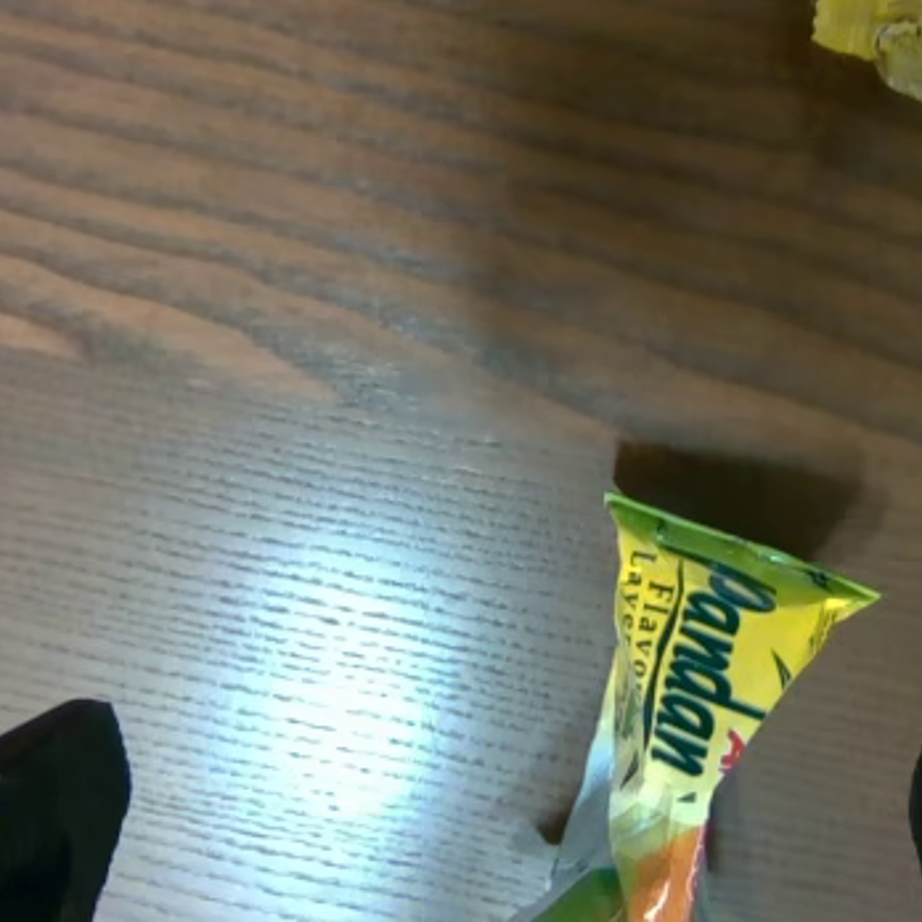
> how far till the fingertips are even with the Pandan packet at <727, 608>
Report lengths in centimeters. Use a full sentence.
Projected onto the approach axis, the distance from the fingertips to the Pandan packet at <727, 608> comes to 6.7 cm.
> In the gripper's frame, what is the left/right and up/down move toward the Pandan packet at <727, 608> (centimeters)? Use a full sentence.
The sideways and vertical offset from the gripper's axis to the Pandan packet at <727, 608> is 4.3 cm right and 3.0 cm down.
